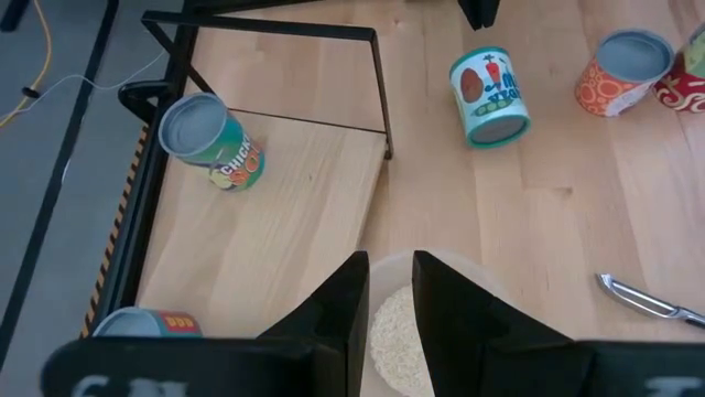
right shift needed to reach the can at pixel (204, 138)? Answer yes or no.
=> no
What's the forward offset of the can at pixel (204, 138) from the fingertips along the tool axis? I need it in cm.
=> around 21.4cm
